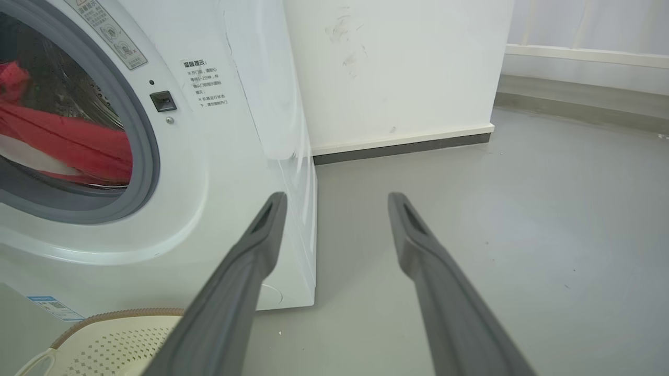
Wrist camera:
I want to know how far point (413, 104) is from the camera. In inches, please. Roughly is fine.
I'd say 36 in.
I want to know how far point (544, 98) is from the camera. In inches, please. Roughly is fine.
I'd say 46 in.
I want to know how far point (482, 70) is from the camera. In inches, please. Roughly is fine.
I'd say 33 in.
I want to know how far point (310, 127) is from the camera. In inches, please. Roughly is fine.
I'd say 38 in.
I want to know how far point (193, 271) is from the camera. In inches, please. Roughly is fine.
I'd say 18 in.
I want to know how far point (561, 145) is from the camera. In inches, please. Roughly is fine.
I'd say 37 in.
